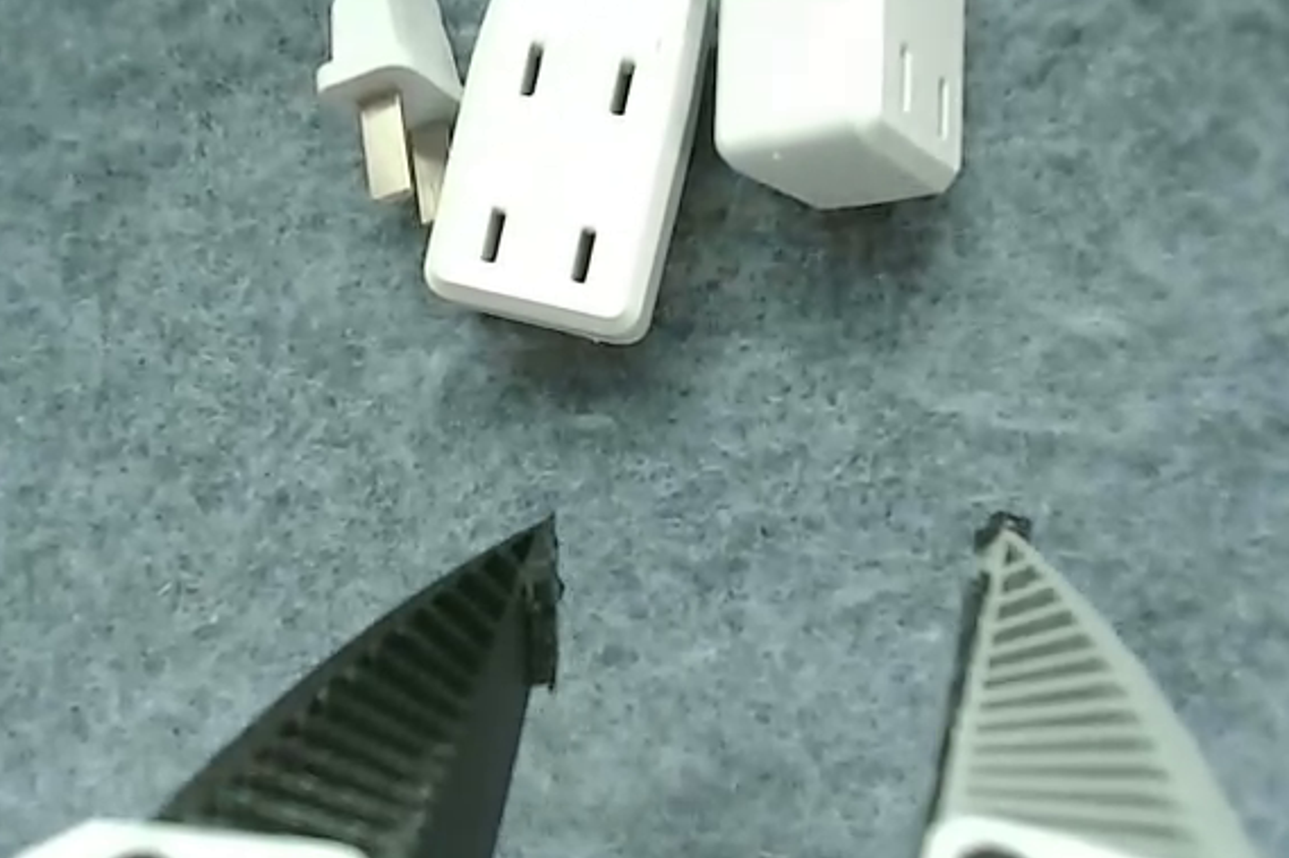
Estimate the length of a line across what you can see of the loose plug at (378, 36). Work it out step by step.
Physical size ~ 1.6 cm
Edges: (331, 31), (448, 44)
Apparent size = sqrt((448 - 331)**2 + (44 - 31)**2) = 118 px
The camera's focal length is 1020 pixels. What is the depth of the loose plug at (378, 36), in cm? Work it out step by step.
Distance = focal length * physical size / apparent size = 1020 * 1.6 / 118 = 13.8 cm
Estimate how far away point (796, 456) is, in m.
0.145
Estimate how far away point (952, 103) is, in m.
0.127
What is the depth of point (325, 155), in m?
0.157
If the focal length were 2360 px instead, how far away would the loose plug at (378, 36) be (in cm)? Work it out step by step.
Distance = focal length * physical size / apparent size = 2360 * 1.6 / 118 = 32.0 cm
